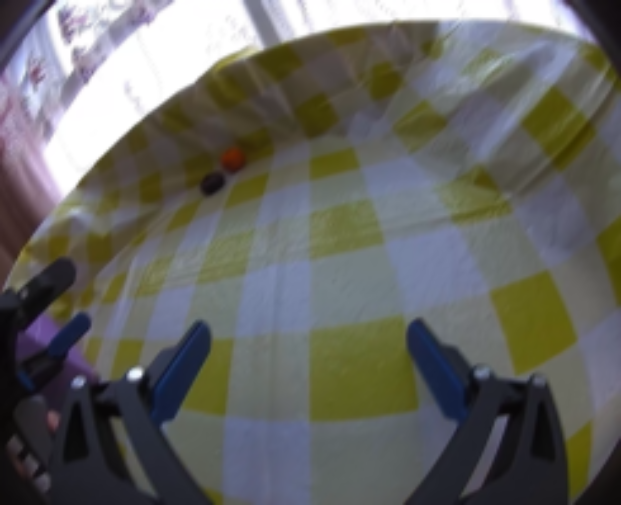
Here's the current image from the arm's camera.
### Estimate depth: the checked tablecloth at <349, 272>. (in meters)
The checked tablecloth at <349, 272> appears at a camera distance of 0.161 meters.

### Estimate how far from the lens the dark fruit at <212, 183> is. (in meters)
From where the picture was taken, the dark fruit at <212, 183> is about 0.321 meters away.

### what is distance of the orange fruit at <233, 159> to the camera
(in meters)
From the viewpoint of this photo, the orange fruit at <233, 159> is 0.339 meters away.

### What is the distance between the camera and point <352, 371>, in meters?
Measured from the camera, point <352, 371> is 0.118 meters away.

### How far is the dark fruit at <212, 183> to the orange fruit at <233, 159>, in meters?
Straight-line distance, the dark fruit at <212, 183> to the orange fruit at <233, 159>: 0.052 meters.

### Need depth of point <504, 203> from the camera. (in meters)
From the viewpoint of this photo, point <504, 203> is 0.144 meters away.

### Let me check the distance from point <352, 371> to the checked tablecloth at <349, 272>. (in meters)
Point <352, 371> and the checked tablecloth at <349, 272> are 0.068 meters apart.

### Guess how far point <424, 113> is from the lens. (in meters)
The camera is separated from point <424, 113> by 0.212 meters.

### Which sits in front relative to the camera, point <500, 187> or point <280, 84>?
Between point <500, 187> and point <280, 84>, the one closer to the camera is point <500, 187>.

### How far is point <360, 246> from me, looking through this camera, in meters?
From the lens, point <360, 246> is about 0.173 meters away.

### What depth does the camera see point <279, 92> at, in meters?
The camera is separated from point <279, 92> by 0.303 meters.

